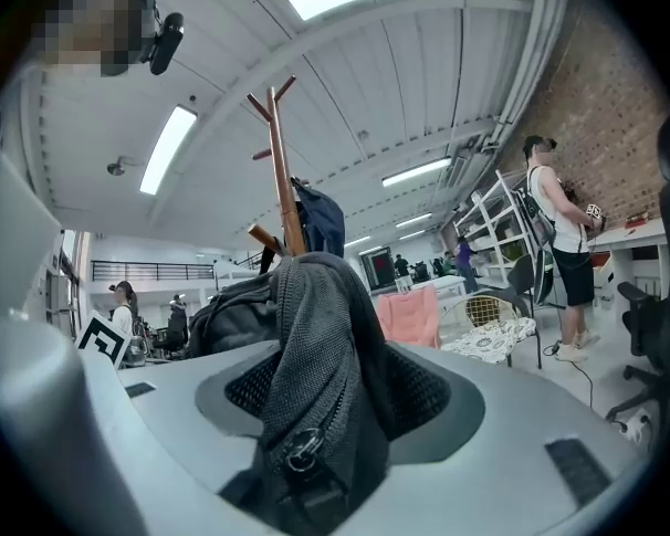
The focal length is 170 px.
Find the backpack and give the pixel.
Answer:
(314,315)

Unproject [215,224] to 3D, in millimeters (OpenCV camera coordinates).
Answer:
(-2461, -870, 2931)

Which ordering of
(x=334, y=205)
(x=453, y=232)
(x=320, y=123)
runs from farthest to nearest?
(x=453, y=232), (x=320, y=123), (x=334, y=205)

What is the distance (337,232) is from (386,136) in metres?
2.50

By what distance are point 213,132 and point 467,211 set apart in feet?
16.47

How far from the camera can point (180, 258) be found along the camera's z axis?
141.60 inches

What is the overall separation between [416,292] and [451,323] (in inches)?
59.78

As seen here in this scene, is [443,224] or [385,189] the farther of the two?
[443,224]

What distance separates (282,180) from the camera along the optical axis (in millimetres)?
315

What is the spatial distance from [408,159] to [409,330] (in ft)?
8.59

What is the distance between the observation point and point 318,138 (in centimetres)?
177.1

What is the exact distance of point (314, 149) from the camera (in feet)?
6.34

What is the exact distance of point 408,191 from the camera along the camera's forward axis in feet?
11.80

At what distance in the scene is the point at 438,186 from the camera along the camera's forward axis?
3.34m

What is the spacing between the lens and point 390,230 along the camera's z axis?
473.7cm

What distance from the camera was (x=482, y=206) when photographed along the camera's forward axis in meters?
2.43

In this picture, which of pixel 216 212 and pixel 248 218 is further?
pixel 248 218

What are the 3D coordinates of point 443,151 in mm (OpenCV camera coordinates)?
(1888, -2000, 2212)
